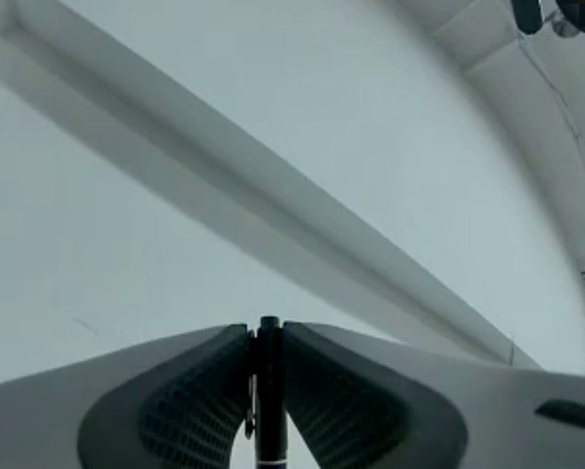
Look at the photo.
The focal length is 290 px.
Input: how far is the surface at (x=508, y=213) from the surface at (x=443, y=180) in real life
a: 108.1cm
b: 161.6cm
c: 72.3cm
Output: c: 72.3cm
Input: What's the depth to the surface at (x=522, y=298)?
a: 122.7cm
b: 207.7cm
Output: a: 122.7cm
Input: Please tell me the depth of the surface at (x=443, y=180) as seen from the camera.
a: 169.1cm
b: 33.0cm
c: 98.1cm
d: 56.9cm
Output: c: 98.1cm
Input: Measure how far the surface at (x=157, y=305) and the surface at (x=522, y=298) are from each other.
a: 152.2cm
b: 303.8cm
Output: a: 152.2cm
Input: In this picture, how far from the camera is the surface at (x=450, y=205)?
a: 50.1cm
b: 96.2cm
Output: b: 96.2cm
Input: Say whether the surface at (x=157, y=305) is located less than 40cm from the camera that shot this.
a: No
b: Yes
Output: a: No
